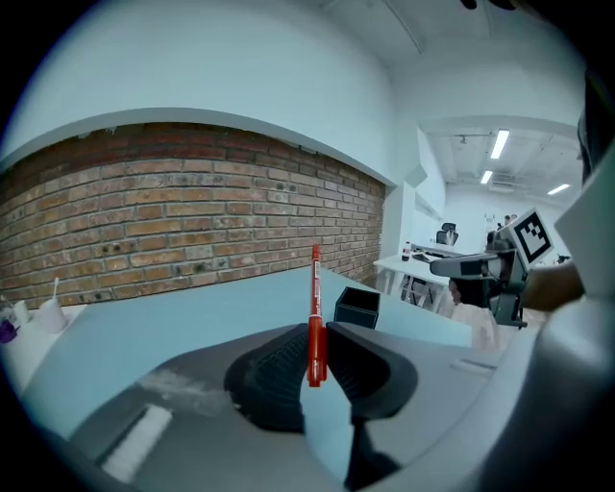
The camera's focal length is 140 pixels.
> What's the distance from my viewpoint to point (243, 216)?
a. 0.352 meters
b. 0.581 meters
b. 0.581 meters
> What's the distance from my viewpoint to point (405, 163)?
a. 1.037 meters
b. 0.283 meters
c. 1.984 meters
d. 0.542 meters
a. 1.037 meters
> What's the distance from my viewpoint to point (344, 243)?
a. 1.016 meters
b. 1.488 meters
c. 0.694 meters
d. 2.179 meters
a. 1.016 meters
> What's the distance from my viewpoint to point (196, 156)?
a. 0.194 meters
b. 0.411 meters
b. 0.411 meters
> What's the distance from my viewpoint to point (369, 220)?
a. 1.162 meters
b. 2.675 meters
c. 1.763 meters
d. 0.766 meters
a. 1.162 meters
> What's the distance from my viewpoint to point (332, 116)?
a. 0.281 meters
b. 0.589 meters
b. 0.589 meters
